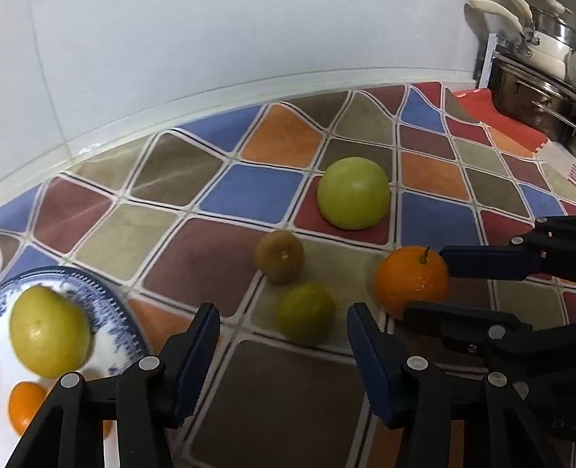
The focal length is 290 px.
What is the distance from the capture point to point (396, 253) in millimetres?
140

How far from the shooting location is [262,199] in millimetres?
223

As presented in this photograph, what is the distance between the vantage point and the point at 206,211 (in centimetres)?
21.3

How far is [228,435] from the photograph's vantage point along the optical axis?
4.10 inches

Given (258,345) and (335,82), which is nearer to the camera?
(258,345)

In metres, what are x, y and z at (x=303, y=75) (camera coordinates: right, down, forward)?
(0.018, -0.181, 0.290)

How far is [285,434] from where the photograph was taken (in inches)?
4.14

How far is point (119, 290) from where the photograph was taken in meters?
0.159

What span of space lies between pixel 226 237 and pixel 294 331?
0.089 meters

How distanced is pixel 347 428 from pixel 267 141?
0.247 metres

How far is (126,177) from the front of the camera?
22.2 centimetres

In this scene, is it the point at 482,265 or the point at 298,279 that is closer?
the point at 482,265

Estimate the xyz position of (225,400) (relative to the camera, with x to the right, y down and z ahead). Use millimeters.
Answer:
(-29, 78, 116)

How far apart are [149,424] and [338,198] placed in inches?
6.22

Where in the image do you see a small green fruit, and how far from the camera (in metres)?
(306,314), 0.128 metres

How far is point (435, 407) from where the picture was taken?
2.18 inches

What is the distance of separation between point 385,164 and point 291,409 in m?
0.228

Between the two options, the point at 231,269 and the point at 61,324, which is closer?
the point at 61,324
